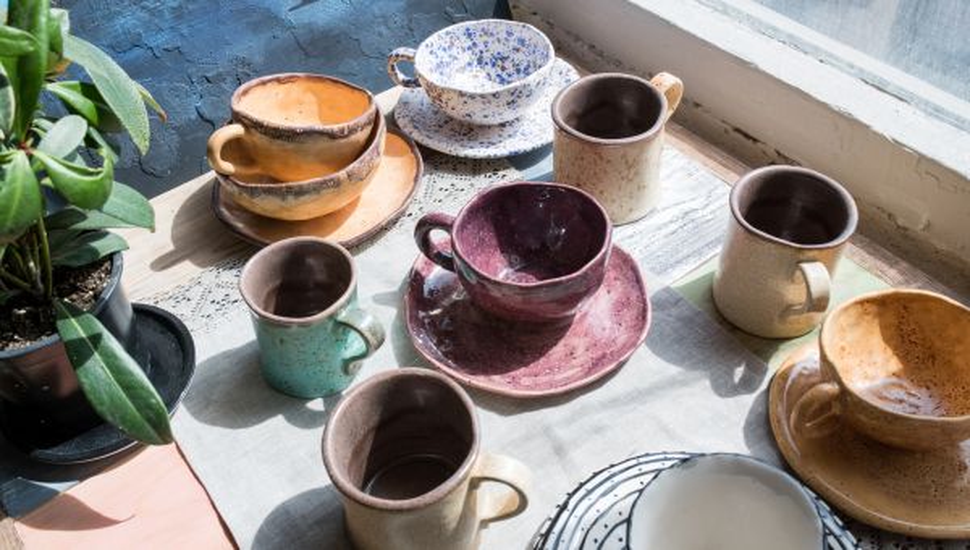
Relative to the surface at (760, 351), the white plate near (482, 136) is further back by 16.3 centimeters.
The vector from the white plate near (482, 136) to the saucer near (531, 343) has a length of 22.9 centimeters.
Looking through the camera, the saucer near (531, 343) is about 80.7 centimeters away.
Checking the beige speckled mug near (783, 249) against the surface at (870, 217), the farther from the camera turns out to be the surface at (870, 217).
